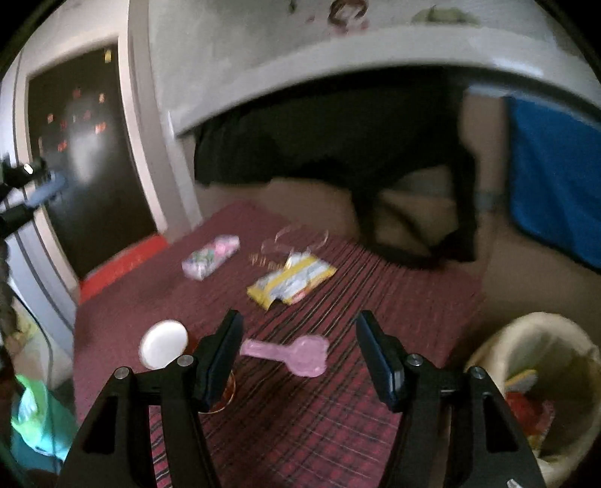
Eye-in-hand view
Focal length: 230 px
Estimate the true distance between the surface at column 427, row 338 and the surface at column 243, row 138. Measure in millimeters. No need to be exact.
485mm

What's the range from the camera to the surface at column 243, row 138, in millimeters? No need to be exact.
441mm

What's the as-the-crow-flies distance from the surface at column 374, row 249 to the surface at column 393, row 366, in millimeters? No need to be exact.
297mm

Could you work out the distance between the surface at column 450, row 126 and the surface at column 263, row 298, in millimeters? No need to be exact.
301mm

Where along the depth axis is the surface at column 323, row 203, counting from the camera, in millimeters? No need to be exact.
418mm

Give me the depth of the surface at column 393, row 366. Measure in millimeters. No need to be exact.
70mm

